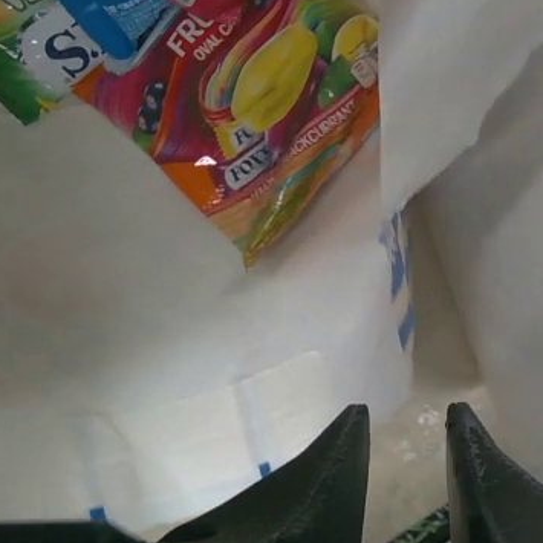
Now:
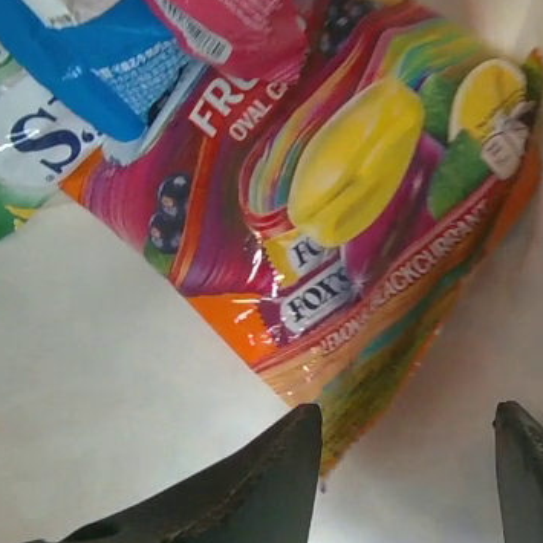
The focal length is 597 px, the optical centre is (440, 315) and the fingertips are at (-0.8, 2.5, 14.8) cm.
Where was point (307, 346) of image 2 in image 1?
[241, 198]
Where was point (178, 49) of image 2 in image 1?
out of view
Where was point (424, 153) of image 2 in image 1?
[316, 69]
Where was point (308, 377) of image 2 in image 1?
[241, 218]
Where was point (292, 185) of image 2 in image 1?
[234, 91]
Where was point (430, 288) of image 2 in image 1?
[319, 153]
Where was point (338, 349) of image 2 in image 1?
[261, 197]
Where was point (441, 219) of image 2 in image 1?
[325, 109]
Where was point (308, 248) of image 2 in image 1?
[244, 133]
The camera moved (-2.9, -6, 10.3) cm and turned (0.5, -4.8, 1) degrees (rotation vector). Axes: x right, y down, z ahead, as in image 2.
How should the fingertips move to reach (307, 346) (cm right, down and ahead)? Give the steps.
In image 1: (241, 198)
Lens distortion: small
Corrected for the turn = (241, 198) rotated by (-0.5, 4.8, -1) degrees = (294, 209)
Shift in y = 209 - 346 = -137 px
Pixels from centre = 209 - 315 = -106 px
Depth = (focal length × move down - pixels from centre × move ahead) / shift = (597 × (-6) - (-106) × 10.3) / (-137) = (-3582 - (-1091.8)) / (-137) = -2490.2 / (-137) = 18.2 cm
Right of the camera = (x - centre x) × depth / focal length = (307 - 440) × 18.2 / 597 = -4.1 cm
Down from the camera = (y - centre y) × depth / focal length = (346 - 315) × 18.2 / 597 = 0.9 cm
From the fingertips = (right, down, depth) - fingertips = (-4.1, 0.9, 18.2) - (-0.8, 2.5, 14.8) = (-3.3, -1.6, 3.4) cm
Between the fingers? no
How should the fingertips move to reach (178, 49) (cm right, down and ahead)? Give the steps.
In image 1: out of view, so can't triangulate
Depth ≈ 16.5 cm
Right of the camera = (x - centre x) × depth / focal length = (178 - 440) × 16.5 / 597 = -7.2 cm
Down from the camera = (y - centre y) × depth / focal length = (49 - 315) × 16.5 / 597 = -7.4 cm
From the fingertips = (right, down, depth) - fingertips = (-7.2, -7.4, 16.5) - (-0.8, 2.5, 14.8) = (-6.4, -9.9, 1.7) cm
Between the fingers? no
